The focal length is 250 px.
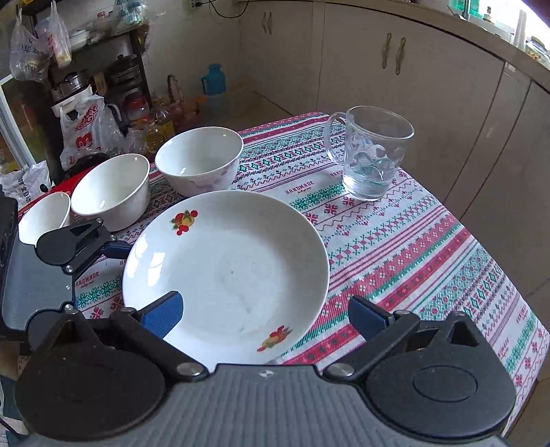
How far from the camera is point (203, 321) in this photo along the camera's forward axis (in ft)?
0.71

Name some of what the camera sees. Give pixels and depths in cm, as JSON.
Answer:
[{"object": "blue flask", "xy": [213, 81], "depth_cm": 137.2}]

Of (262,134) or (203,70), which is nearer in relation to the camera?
(262,134)

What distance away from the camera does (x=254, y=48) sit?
52.45 inches

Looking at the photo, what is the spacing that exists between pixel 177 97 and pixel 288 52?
2.443 feet

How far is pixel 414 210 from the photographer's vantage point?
0.29 m

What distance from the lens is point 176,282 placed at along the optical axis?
24.3 centimetres

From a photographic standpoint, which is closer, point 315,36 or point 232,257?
point 232,257

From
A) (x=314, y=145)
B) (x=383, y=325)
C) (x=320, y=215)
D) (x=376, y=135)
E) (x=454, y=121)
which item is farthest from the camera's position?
(x=454, y=121)

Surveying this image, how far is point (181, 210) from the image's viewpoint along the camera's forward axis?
263 millimetres

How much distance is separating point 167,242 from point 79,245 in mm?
93

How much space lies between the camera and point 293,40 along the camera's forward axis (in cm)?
100.2

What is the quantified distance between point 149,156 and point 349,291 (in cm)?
120.1

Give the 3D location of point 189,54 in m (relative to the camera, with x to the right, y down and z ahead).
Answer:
(-0.502, -1.194, 1.315)

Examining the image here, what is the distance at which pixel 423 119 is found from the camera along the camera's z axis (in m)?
0.67

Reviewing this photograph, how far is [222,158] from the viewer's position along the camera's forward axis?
0.33 metres

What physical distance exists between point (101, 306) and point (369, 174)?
1.083 ft

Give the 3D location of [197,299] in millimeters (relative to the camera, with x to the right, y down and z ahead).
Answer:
(-64, 58, 232)
